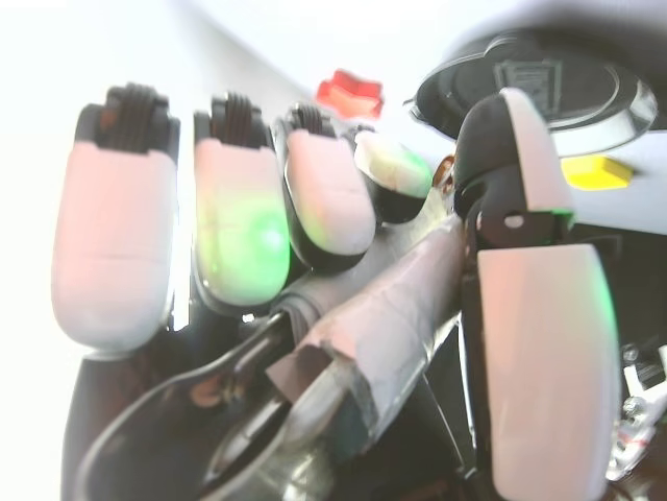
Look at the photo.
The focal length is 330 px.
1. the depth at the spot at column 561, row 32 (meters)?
0.163 meters
